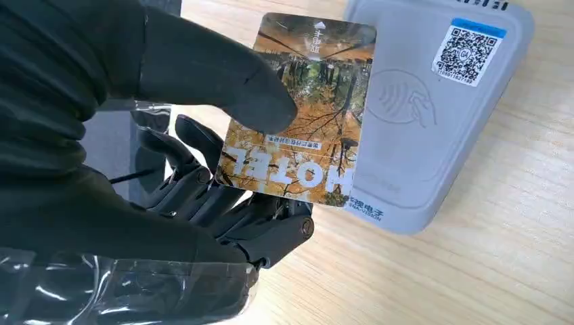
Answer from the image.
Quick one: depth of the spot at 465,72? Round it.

5 in

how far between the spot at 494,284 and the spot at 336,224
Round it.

4 in

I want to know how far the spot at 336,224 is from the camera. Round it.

8 in

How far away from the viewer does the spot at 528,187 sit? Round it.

6 in

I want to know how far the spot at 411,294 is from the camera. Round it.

7 in

